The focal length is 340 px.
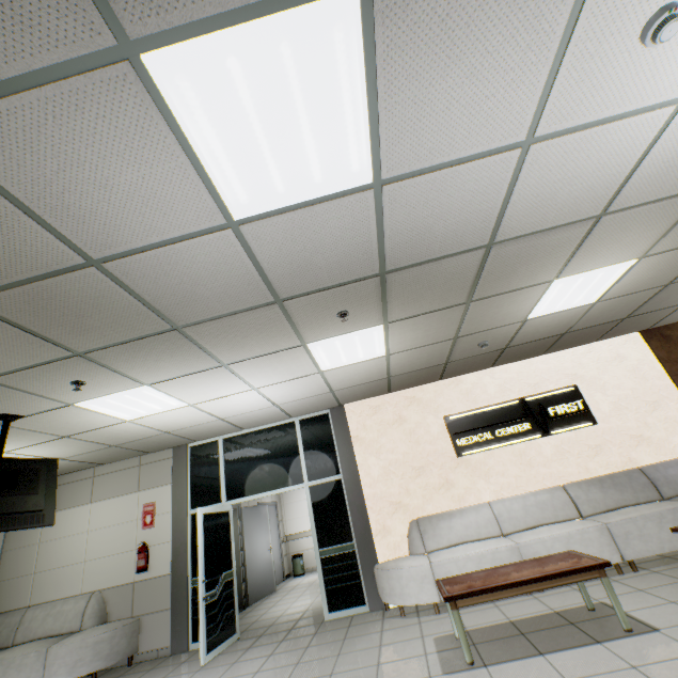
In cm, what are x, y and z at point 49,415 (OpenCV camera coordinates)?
(-372, 99, 439)

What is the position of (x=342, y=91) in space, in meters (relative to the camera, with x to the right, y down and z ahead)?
(0.02, -1.24, 1.71)

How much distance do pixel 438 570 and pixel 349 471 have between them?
2072 millimetres

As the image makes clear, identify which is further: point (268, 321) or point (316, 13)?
point (268, 321)

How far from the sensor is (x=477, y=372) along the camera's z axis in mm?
6653

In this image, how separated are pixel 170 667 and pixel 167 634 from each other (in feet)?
2.88

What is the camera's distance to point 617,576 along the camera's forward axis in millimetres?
4424

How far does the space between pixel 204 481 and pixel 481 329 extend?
5.74 meters

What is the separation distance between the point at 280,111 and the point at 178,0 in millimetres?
550

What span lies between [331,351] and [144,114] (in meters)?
3.19

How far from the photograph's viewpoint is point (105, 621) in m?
5.77

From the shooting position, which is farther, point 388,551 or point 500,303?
point 388,551

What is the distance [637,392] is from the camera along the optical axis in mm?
6079

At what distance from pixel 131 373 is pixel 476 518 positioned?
5.39m

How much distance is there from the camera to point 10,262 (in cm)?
220

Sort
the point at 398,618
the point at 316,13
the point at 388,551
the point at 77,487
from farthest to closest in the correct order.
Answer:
the point at 77,487 > the point at 388,551 > the point at 398,618 > the point at 316,13

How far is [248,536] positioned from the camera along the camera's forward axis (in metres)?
8.38

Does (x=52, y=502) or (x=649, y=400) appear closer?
(x=52, y=502)

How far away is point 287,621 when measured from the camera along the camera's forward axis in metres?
5.82

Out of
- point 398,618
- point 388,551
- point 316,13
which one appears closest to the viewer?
point 316,13

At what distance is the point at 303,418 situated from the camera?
6.84m

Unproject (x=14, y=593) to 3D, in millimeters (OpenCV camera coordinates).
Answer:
(-5954, 4661, 6271)

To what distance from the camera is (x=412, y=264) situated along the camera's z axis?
3142mm
